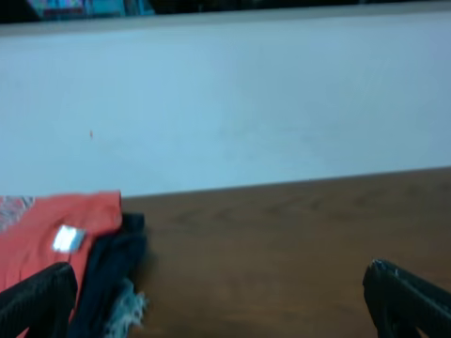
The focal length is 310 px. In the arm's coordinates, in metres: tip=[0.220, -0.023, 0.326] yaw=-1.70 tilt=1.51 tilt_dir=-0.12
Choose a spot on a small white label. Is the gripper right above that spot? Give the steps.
Small white label: pixel (69, 236)
Going straight down, the gripper lands: below the picture
Offset right in the picture: about -0.199 m
Offset up in the picture: about 0.230 m
Picture right, in the arm's axes = (cos(yaw), sin(yaw)) = (cos(-1.70), sin(-1.70)) = (-0.129, -0.992)
Picture up, in the arm's axes = (-sin(yaw), cos(yaw)) = (0.992, -0.129)
Move = offset right * picture right + offset up * picture up = -0.199 * (-0.129, -0.992) + 0.230 * (0.992, -0.129) = (0.254, 0.168) m
New position = tip + move = (0.220, -0.023) + (0.254, 0.168) = (0.474, 0.145) m
Distance to move = sqrt(0.254^2 + 0.168^2) = 0.305 m
Lined up (within 0.02 m)? 0.305 >= 0.02, so no
